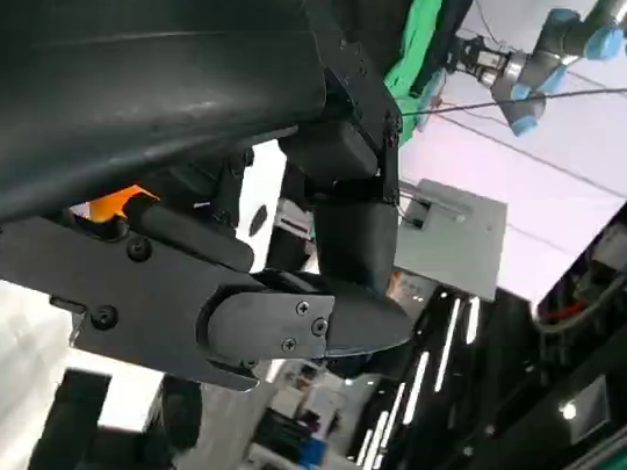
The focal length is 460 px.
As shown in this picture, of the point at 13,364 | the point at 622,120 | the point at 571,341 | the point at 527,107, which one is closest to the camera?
the point at 13,364

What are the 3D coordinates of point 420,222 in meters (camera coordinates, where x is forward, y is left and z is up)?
(1.510, -0.357, 0.043)

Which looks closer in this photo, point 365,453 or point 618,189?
point 618,189

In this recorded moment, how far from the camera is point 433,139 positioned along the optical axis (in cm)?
210.1

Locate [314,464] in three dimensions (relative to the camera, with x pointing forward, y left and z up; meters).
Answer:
(5.824, -0.009, -2.957)

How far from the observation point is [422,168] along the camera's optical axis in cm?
219.0

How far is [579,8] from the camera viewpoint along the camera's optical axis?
174.8cm

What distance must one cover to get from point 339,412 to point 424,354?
1.440 m

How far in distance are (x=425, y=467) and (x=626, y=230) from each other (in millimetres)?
3972

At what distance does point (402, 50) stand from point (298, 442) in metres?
6.038

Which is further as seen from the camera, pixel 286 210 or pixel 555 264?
pixel 555 264

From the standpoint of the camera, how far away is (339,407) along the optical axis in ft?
20.726

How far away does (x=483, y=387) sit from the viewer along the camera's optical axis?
4.756 metres

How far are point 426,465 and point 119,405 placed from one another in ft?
20.232

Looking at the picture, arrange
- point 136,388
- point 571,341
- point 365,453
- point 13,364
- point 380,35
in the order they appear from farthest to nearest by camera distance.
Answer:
1. point 365,453
2. point 571,341
3. point 380,35
4. point 136,388
5. point 13,364

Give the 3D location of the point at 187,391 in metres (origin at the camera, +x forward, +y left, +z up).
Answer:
(0.277, 0.075, -0.094)

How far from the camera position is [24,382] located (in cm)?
35.0

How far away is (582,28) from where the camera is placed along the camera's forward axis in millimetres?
980

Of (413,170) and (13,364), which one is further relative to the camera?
(413,170)

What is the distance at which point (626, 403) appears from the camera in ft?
9.069

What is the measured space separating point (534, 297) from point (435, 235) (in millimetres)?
1193

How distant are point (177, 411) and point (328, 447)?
21.302 feet

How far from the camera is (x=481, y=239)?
4.745 ft
